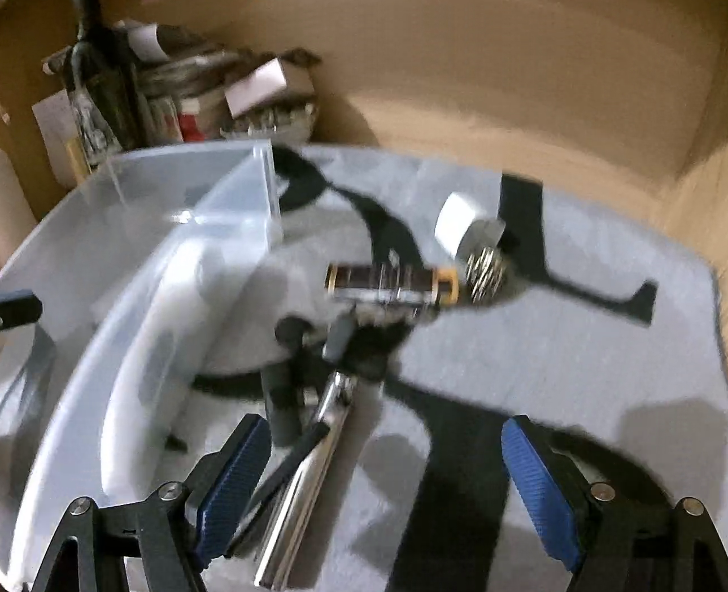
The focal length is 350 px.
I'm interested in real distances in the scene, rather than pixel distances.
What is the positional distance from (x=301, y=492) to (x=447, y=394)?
8.6 centimetres

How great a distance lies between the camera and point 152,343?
152mm

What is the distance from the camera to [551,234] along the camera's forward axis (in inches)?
10.09

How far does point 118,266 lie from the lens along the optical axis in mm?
240

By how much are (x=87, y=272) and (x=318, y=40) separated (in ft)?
1.084

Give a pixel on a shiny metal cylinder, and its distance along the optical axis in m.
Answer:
(303, 499), 0.122 m

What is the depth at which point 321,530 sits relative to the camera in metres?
0.122

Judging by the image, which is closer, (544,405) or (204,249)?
(544,405)

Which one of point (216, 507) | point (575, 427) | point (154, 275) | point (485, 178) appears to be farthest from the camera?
point (485, 178)

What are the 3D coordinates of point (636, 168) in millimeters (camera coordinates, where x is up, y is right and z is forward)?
(156, 302, 286)

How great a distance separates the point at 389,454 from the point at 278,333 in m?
0.084

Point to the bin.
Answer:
[110,308]

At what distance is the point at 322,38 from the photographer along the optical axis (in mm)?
313

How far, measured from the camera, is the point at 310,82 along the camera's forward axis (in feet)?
1.154

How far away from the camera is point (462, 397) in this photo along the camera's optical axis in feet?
0.542

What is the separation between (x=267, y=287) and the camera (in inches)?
8.59

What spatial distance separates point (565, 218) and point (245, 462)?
0.990 feet

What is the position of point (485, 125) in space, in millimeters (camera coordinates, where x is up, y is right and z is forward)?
(189, 128, 333)

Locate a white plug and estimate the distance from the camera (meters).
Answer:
[456, 222], 0.221 meters

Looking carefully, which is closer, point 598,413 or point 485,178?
point 598,413
